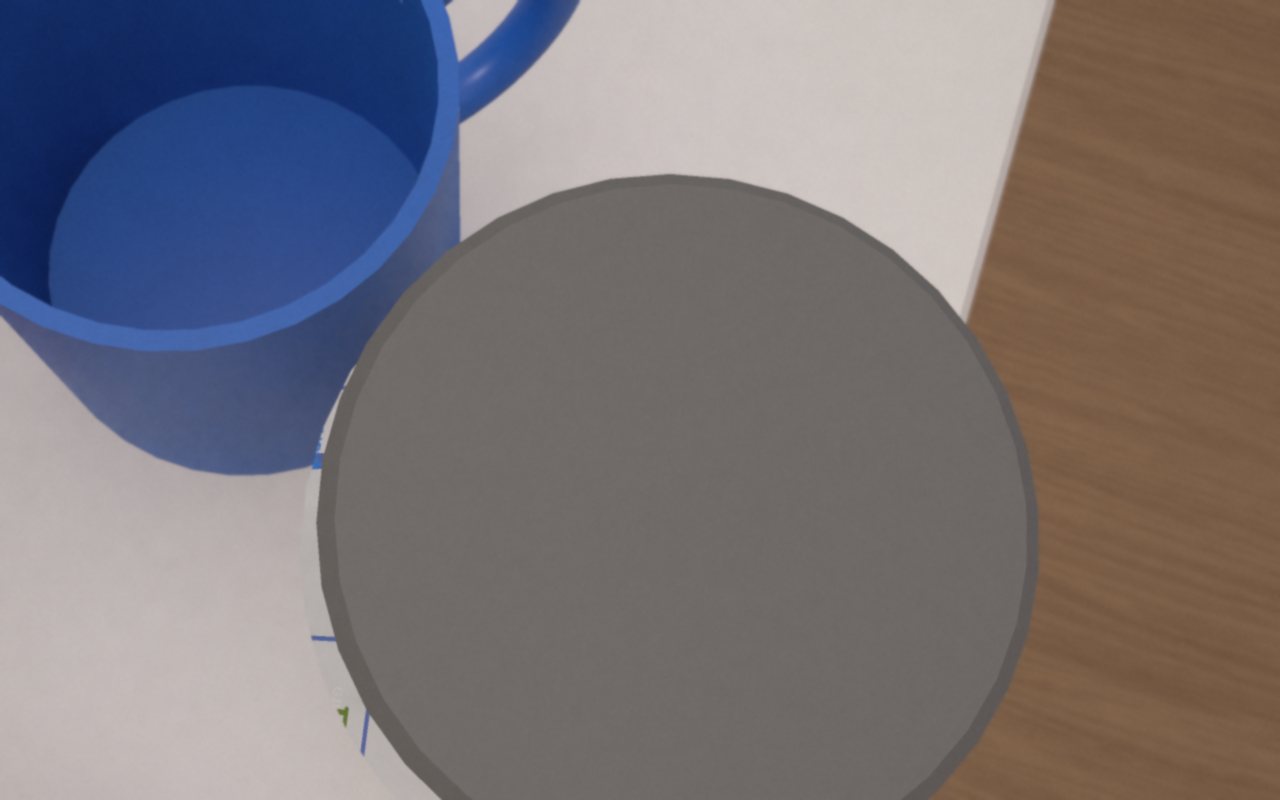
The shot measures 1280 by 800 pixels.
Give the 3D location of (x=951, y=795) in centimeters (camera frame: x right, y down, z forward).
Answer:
(19.7, 25.0, 104.8)

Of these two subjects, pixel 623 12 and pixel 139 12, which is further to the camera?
pixel 623 12

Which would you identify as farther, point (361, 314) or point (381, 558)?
point (361, 314)

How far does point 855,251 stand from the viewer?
7.14 inches

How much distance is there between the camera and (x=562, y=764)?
0.17 meters

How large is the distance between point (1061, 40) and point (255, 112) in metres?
0.96

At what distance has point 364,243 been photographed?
32.0 cm

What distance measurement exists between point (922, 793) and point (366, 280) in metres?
0.11

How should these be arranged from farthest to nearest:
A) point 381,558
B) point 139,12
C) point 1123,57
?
point 1123,57, point 139,12, point 381,558

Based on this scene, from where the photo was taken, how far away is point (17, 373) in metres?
0.31

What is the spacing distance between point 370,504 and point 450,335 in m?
0.02

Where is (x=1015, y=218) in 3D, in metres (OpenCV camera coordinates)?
(0.261, -0.126, 1.149)

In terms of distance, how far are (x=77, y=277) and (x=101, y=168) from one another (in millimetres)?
22

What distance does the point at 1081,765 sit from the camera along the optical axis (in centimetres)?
106.1

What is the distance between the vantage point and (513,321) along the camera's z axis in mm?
175

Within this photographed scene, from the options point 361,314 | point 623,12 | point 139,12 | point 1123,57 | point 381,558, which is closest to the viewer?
point 381,558

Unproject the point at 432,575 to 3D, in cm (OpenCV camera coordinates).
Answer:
(-2.1, 1.8, 16.8)

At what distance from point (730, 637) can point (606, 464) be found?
22mm

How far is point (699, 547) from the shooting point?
0.17 meters

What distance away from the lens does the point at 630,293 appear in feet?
0.58

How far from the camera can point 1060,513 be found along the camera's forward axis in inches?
43.32

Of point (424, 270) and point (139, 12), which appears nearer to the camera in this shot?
point (424, 270)

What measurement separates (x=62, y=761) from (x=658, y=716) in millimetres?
169
